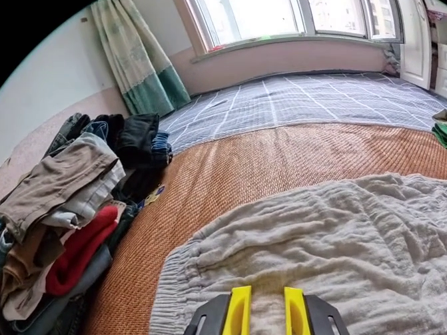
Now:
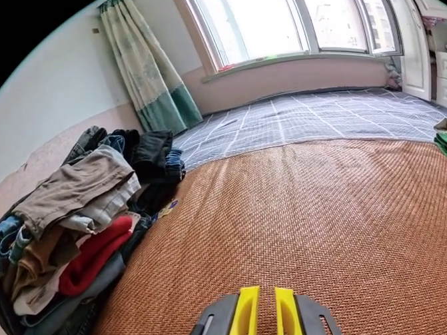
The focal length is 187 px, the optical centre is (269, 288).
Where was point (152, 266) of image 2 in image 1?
[141, 258]
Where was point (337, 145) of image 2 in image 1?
[332, 129]
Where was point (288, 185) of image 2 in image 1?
[281, 170]
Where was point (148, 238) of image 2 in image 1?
[134, 228]
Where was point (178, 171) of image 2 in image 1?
[165, 155]
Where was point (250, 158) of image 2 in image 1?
[241, 140]
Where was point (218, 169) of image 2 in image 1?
[206, 152]
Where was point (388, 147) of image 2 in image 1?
[384, 134]
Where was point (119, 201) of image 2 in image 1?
[103, 191]
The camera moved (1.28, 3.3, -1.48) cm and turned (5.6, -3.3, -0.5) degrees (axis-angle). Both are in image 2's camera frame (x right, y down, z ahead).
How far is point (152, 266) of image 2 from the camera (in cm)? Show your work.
Same point in image 1: (141, 258)
Lens distortion: too large to triangulate
Estimated depth ≈ 70.4 cm
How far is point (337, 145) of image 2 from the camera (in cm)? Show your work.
Same point in image 1: (332, 129)
Lens distortion: too large to triangulate
Estimated depth ≈ 101.8 cm
